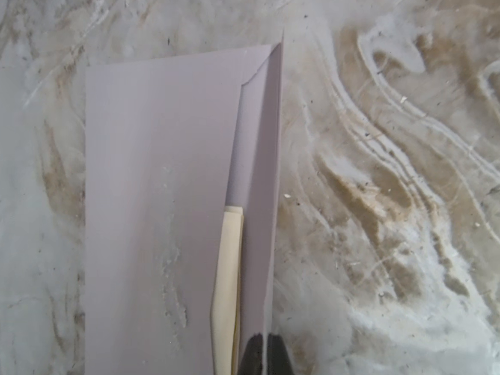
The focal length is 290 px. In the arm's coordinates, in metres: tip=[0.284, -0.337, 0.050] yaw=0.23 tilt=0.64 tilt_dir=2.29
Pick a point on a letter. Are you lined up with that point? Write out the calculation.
Letter: at (228, 268)
Spot straight below the gripper: (294, 318)
Error right in the picture: about -0.032 m
Error up in the picture: about 0.020 m
Picture right, in the arm's axes = (cos(yaw), sin(yaw)) = (cos(0.23), sin(0.23)) = (0.974, 0.228)
Picture up, in the arm's axes = (-sin(yaw), cos(yaw)) = (-0.228, 0.974)
Move = error right * picture right + error up * picture up = -0.032 * (0.974, 0.228) + 0.020 * (-0.228, 0.974) = (-0.036, 0.012) m
New position = tip + move = (0.284, -0.337) + (-0.036, 0.012) = (0.248, -0.325) m
Length of the move = sqrt((-0.036)^2 + 0.012^2) = 0.038 m
Lined up (within 0.02 m)? 0.038 >= 0.02, so no
